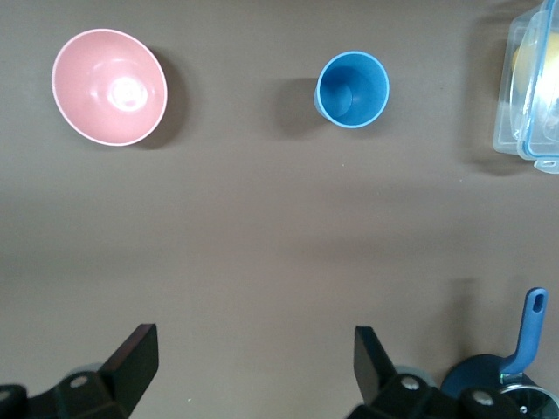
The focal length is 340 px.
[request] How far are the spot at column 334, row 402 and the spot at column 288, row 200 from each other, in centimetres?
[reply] 38 centimetres
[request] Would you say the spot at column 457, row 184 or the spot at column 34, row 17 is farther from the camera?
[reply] The spot at column 457, row 184
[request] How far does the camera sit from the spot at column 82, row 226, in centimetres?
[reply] 50 centimetres
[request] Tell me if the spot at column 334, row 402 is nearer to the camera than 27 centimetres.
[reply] No
